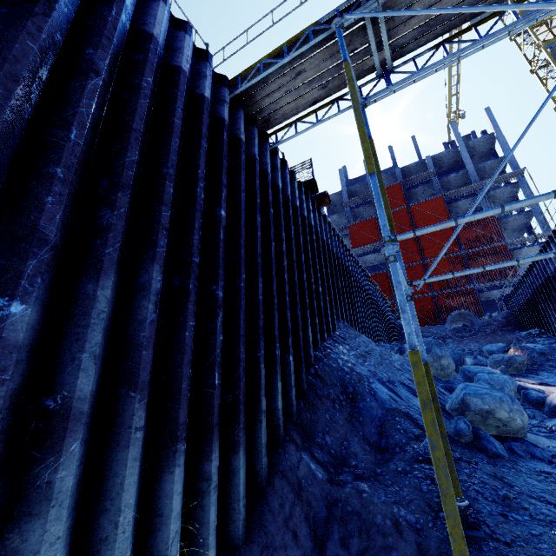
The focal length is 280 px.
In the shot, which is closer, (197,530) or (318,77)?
(197,530)

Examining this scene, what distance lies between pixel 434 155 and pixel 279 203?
136 ft

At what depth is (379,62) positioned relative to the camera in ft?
17.6

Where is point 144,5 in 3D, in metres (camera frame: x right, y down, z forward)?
(-1.90, -3.88, 3.96)

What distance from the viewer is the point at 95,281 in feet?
7.73

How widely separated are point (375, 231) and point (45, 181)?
1495 inches

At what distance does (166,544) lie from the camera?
2359mm

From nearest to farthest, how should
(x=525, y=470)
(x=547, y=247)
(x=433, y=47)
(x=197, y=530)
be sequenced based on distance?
(x=197, y=530) → (x=525, y=470) → (x=433, y=47) → (x=547, y=247)

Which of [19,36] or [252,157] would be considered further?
[252,157]

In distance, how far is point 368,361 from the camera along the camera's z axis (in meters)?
6.75

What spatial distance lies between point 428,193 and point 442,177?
2.87 metres

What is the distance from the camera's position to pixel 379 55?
17.3 feet

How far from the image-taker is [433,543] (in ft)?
9.45

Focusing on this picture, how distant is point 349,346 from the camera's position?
23.7 feet

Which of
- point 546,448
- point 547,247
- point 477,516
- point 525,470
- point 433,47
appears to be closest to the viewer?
point 477,516

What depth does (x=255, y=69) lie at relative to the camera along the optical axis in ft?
17.2

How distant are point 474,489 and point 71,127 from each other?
19.5 ft

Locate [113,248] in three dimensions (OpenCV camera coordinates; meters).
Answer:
(-1.51, -0.27, 2.55)

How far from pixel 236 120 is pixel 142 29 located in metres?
2.09

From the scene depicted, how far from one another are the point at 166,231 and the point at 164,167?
880 mm

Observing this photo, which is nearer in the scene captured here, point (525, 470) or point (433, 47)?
point (525, 470)

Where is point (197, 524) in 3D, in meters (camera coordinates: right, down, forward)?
(-0.79, 2.42, 2.73)

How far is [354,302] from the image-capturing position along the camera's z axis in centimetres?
1091
